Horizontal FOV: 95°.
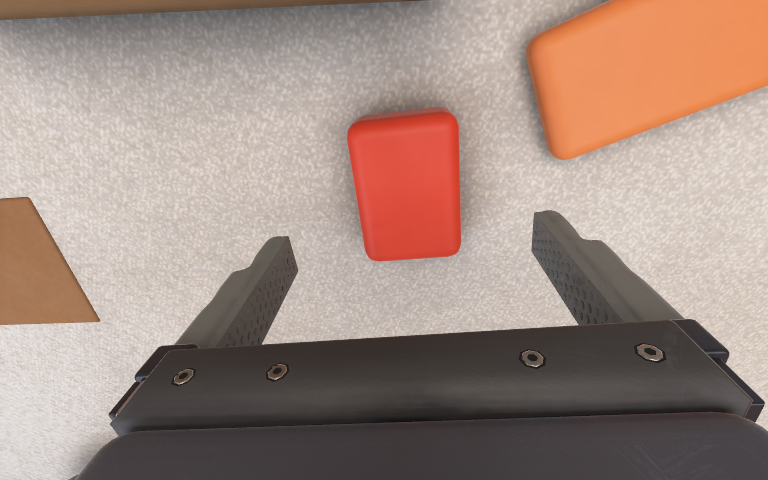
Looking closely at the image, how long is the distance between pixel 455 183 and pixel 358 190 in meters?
0.06

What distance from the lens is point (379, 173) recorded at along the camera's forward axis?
0.22 m

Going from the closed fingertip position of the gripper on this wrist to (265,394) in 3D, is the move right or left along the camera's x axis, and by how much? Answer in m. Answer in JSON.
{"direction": "left", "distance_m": 0.034}

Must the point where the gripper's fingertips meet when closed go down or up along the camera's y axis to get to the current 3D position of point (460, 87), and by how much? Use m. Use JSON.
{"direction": "up", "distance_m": 0.101}

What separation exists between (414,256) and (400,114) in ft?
0.31

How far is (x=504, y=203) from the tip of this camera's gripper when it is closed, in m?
0.13

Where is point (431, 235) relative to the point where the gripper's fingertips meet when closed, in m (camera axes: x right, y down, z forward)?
(0.021, -0.004, 0.075)

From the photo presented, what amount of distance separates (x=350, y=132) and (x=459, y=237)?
0.10m

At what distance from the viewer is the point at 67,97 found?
0.810 feet

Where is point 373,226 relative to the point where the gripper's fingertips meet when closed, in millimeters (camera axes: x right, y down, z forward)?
(-19, -11, 75)

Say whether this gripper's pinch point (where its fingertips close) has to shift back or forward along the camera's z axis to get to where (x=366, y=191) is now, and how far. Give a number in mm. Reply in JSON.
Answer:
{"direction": "forward", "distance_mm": 64}

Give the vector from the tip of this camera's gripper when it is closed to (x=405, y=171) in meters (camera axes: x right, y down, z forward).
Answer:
(0.002, -0.044, 0.056)

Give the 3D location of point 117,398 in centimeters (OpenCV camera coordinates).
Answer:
(-30.0, 17.8, 39.6)

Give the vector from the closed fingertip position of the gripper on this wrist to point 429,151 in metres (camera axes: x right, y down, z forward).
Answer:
(0.016, -0.055, 0.050)

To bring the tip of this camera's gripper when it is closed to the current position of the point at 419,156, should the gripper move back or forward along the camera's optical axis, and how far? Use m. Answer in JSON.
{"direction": "forward", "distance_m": 0.051}

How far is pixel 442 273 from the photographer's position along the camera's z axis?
294mm

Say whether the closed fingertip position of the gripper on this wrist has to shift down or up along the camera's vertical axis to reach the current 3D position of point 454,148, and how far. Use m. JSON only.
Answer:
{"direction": "up", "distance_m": 0.057}

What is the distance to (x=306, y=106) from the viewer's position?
24.0 centimetres

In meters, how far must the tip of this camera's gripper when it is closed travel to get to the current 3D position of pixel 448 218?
0.08

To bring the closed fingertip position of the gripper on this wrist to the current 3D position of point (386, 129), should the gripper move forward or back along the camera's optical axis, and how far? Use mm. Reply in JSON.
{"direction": "forward", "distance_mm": 46}
